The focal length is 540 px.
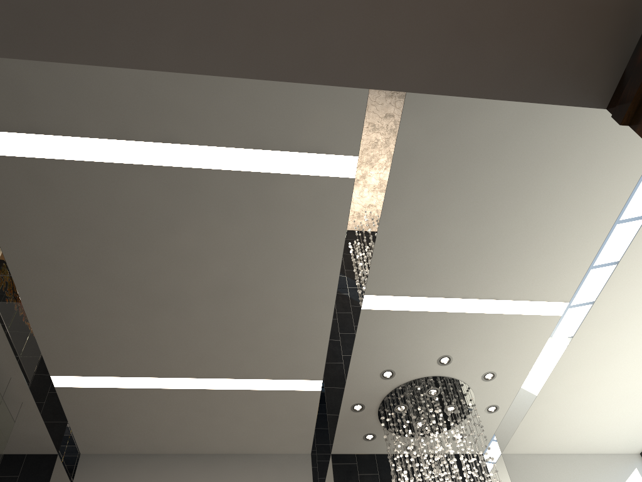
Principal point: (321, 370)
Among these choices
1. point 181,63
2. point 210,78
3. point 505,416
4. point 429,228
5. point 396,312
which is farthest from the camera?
point 505,416

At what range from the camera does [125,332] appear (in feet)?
19.4

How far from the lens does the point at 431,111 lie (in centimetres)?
438

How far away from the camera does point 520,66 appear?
1223 millimetres

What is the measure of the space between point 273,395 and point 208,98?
3610 millimetres

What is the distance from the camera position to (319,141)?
4499mm

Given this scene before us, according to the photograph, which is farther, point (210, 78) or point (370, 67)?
point (210, 78)

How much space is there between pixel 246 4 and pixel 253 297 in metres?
4.60

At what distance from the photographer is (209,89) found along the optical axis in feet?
13.6

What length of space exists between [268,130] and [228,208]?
797 millimetres

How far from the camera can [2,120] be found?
4.20m

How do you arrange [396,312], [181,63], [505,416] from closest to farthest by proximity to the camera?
[181,63], [396,312], [505,416]

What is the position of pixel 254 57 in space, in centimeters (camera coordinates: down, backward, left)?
(-68, -117, 14)

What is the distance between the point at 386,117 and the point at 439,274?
1765 millimetres

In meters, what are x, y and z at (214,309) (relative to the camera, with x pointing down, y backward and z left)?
(-0.66, -5.75, 1.13)

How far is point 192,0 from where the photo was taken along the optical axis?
109 cm

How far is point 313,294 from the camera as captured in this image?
570cm

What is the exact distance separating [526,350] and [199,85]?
15.2 feet

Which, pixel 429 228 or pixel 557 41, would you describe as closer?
pixel 557 41

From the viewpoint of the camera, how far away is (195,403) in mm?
6878

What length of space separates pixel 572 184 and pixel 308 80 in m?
4.54

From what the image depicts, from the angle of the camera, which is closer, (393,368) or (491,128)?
(491,128)

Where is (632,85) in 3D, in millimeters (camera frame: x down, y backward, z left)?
(-636, -1203, -694)
